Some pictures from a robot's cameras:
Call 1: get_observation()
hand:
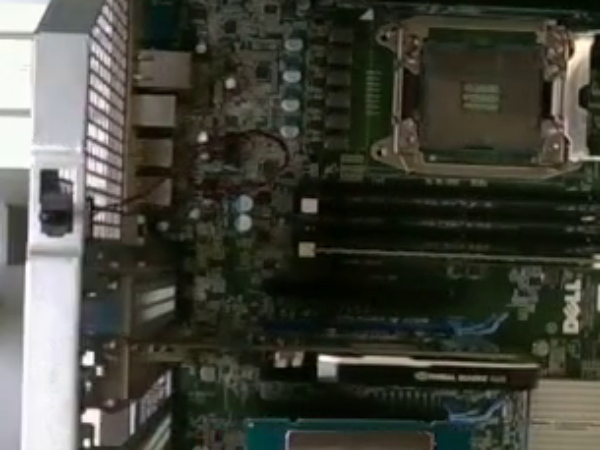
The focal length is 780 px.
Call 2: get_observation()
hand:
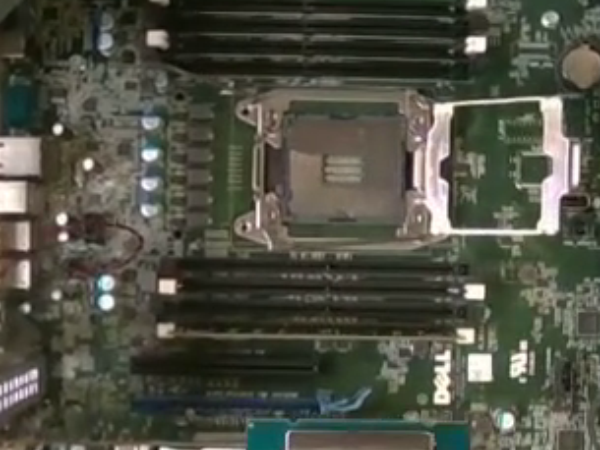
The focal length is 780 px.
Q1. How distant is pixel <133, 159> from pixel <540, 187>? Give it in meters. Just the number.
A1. 0.197

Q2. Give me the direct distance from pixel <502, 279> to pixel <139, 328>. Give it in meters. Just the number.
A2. 0.178

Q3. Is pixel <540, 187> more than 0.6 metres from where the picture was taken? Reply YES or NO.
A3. NO

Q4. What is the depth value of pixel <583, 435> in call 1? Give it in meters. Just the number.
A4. 0.372

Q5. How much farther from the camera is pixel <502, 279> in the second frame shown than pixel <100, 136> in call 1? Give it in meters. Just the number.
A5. 0.072

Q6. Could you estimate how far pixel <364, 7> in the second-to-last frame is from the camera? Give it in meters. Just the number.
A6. 0.383

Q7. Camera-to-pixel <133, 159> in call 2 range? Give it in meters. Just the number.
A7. 0.376

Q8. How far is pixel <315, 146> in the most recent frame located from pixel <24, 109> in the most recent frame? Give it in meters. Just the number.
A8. 0.139

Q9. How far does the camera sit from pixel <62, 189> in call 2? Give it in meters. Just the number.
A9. 0.374

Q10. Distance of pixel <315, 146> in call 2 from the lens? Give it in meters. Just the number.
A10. 0.376

